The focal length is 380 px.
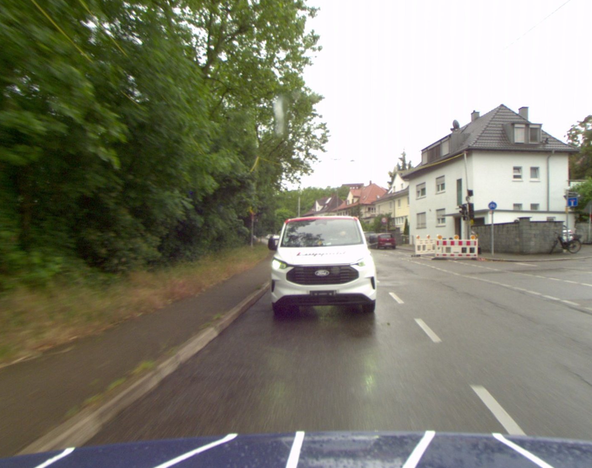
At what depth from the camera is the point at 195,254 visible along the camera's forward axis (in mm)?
14587

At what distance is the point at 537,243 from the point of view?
1962 cm

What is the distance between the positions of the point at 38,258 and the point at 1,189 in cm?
134

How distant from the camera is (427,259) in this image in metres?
21.2

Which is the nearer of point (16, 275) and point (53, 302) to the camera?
point (16, 275)

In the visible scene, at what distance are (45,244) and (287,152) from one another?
29.0 m

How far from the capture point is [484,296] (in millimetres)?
9307

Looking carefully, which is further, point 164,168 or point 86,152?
point 164,168

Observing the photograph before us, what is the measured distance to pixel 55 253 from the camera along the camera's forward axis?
7420 millimetres

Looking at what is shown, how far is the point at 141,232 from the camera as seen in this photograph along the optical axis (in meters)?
9.14

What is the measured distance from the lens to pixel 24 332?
4.96 metres

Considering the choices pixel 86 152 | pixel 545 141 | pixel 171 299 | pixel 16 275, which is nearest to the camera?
pixel 16 275

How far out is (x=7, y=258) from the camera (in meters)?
5.85

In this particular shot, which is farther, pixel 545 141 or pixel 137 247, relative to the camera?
pixel 545 141

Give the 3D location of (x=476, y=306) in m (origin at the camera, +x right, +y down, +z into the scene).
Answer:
(3.93, 1.56, 8.26)

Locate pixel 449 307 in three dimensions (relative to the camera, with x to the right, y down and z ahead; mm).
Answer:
(3266, 1564, 8079)

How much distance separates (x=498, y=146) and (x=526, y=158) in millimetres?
2671

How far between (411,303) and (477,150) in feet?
79.3

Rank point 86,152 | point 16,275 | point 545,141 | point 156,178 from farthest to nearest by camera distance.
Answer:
point 545,141
point 156,178
point 86,152
point 16,275

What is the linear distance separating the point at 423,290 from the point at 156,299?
695 centimetres

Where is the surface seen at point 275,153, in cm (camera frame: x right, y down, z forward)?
(-187, -728, 3497)

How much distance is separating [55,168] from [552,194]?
3347 centimetres

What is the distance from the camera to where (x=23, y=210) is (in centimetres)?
739
